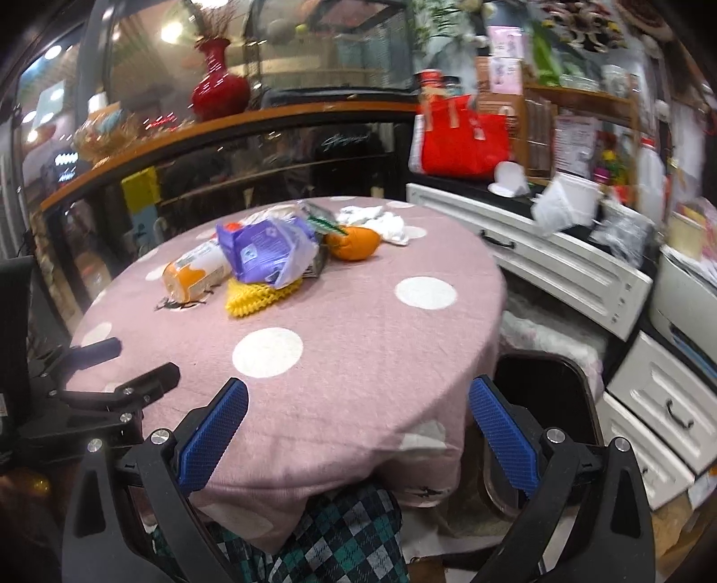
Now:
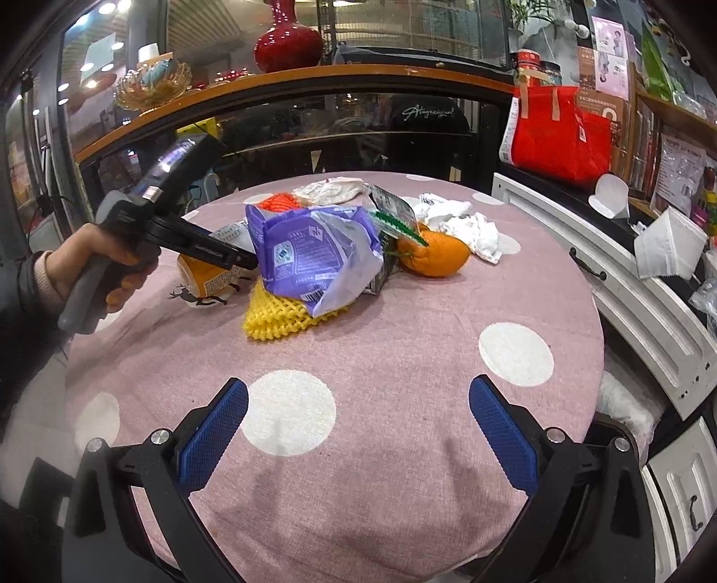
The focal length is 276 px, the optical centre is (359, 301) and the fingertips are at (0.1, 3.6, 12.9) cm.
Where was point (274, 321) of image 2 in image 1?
[248, 299]
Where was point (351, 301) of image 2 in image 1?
[300, 275]
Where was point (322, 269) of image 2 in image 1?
[278, 257]
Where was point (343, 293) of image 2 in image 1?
[294, 269]
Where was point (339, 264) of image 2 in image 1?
[288, 250]
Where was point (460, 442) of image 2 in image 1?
[392, 344]
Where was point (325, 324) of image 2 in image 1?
[284, 299]
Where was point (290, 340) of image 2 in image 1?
[260, 312]
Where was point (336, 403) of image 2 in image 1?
[302, 339]
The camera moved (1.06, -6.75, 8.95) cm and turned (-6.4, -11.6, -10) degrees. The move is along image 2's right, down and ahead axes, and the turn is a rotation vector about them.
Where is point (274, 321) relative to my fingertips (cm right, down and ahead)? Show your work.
In image 1: (248, 299)
Lens distortion: small
Without the rotation = (248, 299) rotated by (6.4, 11.6, 10) degrees = (312, 255)
Parallax in y = 255 - 321 = -66 px
Pixels from centre = 255 - 301 = -46 px
Depth = (focal length * move down - pixels from centre * move ahead) / parallax = (276 * (-6.75) - (-46) * 8.95) / (-66) = (-1863 - (-411.7)) / (-66) = -1451.3 / (-66) = 22.0 cm
Right of the camera ~ -7.1 cm
Down from the camera ~ 1.7 cm
Offset = (right, down, depth) - fingertips = (-7.1, 1.7, 22.0) - (0.1, 3.6, 12.9) = (-7.2, -1.9, 9.1) cm
Would the fingertips close on that exact spot? no
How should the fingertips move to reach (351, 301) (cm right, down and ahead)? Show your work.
In image 1: (300, 275)
Lens distortion: small
Without the rotation = (300, 275) rotated by (6.4, 11.6, 10) degrees = (364, 239)
Parallax in y = 239 - 301 = -62 px
Pixels from centre = 239 - 301 = -62 px
Depth = (focal length * move down - pixels from centre * move ahead) / parallax = (276 * (-6.75) - (-62) * 8.95) / (-62) = (-1863 - (-554.9)) / (-62) = -1308.1 / (-62) = 21.1 cm
Right of the camera = (x - centre x) * depth / focal length = (351 - 359) * 21.1 / 276 = -0.6 cm
Down from the camera = (y - centre y) * depth / focal length = (301 - 301) * 21.1 / 276 = 0.0 cm
Offset = (right, down, depth) - fingertips = (-0.6, 0.0, 21.1) - (0.1, 3.6, 12.9) = (-0.7, -3.6, 8.2) cm
Would the fingertips close on that exact spot? no
